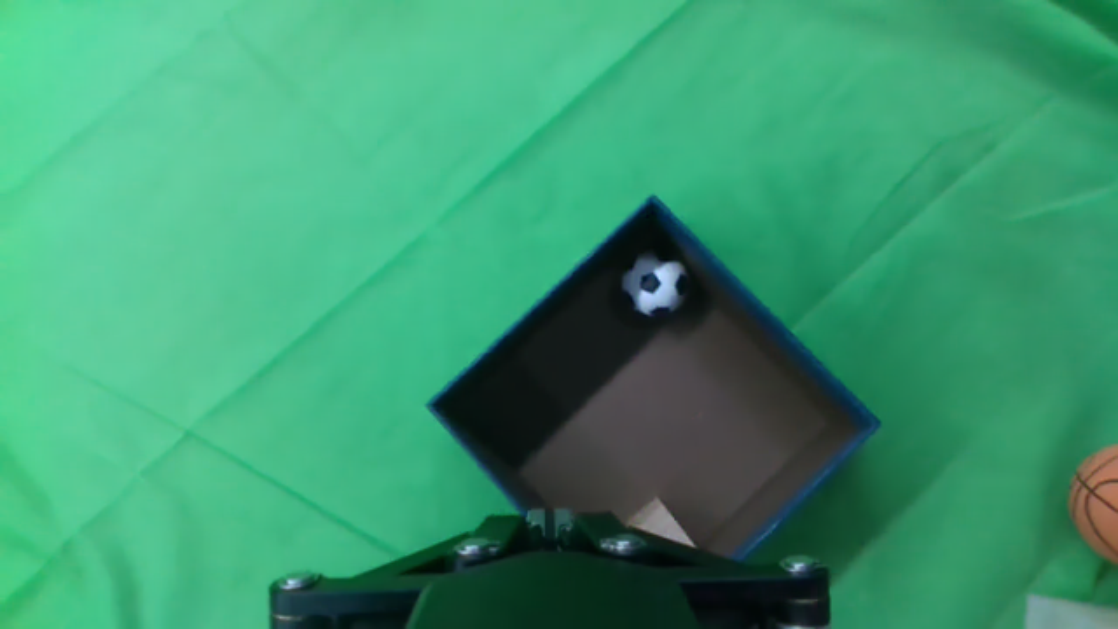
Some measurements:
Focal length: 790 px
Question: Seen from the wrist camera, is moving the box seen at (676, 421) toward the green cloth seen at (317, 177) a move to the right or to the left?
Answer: Left.

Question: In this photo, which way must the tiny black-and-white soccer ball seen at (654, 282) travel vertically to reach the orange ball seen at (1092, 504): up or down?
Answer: Down.

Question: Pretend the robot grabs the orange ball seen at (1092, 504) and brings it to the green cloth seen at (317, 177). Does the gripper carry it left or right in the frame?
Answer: Left.

